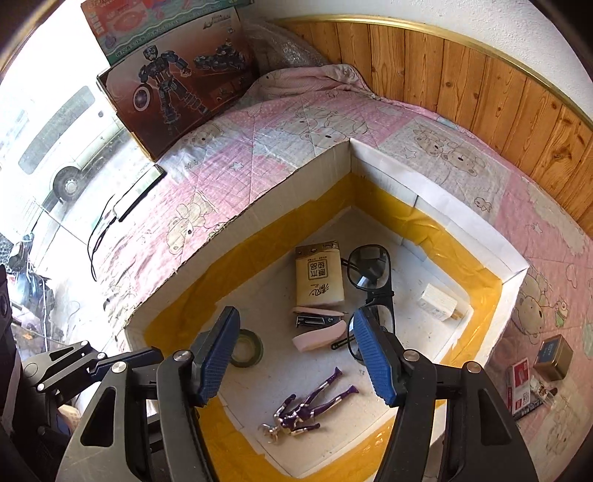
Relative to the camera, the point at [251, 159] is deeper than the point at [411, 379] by 14.2 inches.
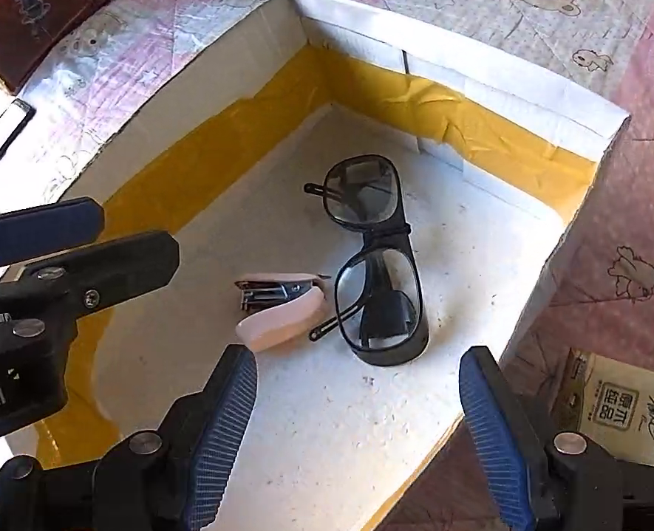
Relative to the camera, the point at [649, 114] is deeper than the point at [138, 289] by 6.1 inches.
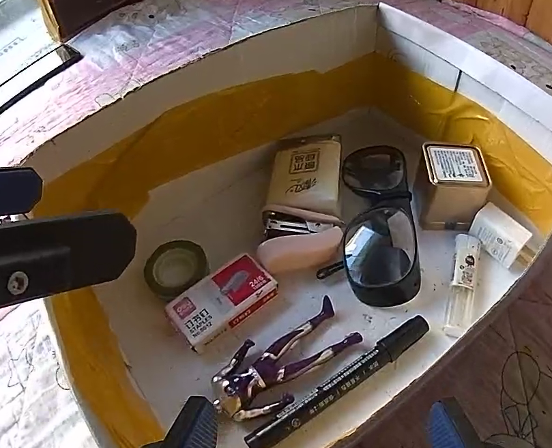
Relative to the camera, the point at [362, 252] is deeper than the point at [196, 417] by 7.3 inches.
